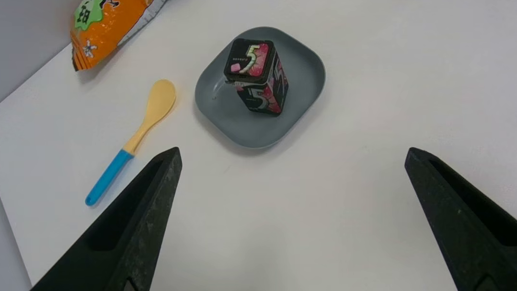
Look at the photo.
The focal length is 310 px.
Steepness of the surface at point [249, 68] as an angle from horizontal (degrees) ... 1
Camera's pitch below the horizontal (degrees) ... 64
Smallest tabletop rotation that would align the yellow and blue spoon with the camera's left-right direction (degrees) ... 64
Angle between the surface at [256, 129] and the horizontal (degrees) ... 1
